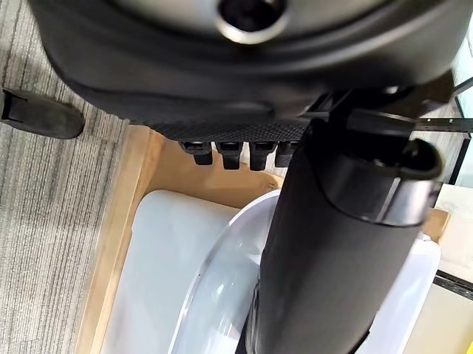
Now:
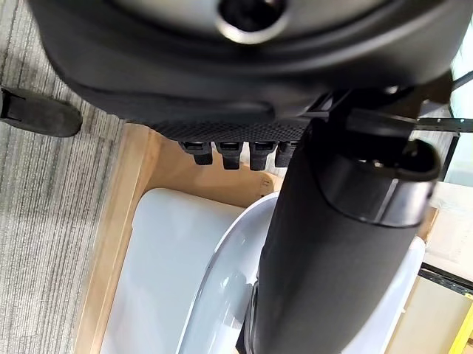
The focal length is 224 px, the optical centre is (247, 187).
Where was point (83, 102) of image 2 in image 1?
[85, 103]
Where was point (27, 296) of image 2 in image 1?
[28, 299]
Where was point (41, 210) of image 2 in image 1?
[43, 213]
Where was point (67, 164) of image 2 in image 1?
[69, 166]
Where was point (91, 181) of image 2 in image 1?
[93, 184]
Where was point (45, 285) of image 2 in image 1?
[46, 289]
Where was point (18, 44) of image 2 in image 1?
[21, 46]
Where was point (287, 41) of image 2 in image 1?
on the gripper
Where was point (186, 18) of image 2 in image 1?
on the gripper
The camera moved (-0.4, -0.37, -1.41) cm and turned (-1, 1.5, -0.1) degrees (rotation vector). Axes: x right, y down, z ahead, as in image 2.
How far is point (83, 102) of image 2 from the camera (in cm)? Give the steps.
In image 1: (85, 103)
Lens distortion: small
With the camera's turn undone = (85, 103) rotated by (1, -1.5, 0.1) degrees = (75, 97)
Shift in x = 75 − 83 = -8 px, too small to triangulate
Estimated depth ≈ 43.2 cm
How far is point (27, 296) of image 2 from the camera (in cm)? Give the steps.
In image 1: (28, 299)
Lens distortion: small
With the camera's turn undone = (28, 299) rotated by (1, -1.5, 0.1) degrees = (18, 297)
Shift in x = 18 − 27 = -9 px, too small to triangulate
Estimated depth ≈ 45.9 cm
